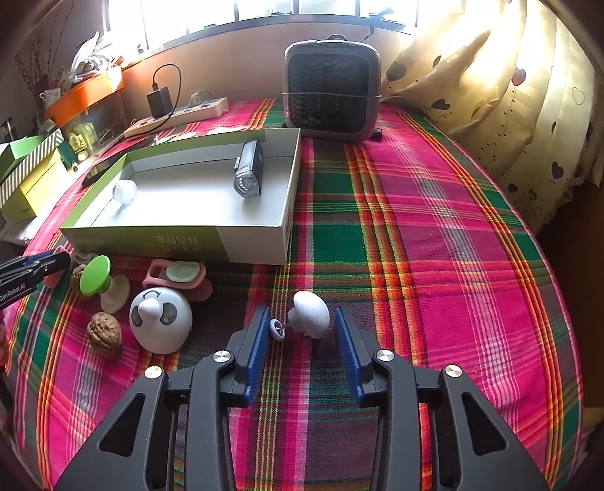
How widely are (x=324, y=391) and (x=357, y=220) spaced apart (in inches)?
4.89

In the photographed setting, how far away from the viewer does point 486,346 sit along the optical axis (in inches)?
4.12

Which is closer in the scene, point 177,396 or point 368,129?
point 177,396

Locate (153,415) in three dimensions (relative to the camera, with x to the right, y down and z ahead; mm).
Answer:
(-43, 47, 45)

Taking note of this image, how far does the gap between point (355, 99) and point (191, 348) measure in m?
0.276

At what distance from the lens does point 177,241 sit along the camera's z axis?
13.8cm

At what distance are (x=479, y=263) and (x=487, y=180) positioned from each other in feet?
0.577

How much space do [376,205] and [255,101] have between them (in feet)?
1.415

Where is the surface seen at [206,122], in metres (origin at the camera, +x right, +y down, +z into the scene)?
(-0.175, -0.244, 0.359)

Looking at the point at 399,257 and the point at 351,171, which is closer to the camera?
the point at 399,257

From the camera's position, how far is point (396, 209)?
0.603 feet

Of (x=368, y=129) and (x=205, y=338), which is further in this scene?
(x=368, y=129)

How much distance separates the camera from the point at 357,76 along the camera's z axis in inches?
7.58

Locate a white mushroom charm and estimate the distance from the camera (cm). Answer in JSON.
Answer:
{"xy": [308, 314], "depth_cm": 10.6}

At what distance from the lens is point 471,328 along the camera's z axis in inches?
4.52

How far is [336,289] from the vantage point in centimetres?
13.9

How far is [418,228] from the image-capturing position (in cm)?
17.0

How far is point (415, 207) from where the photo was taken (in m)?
0.187
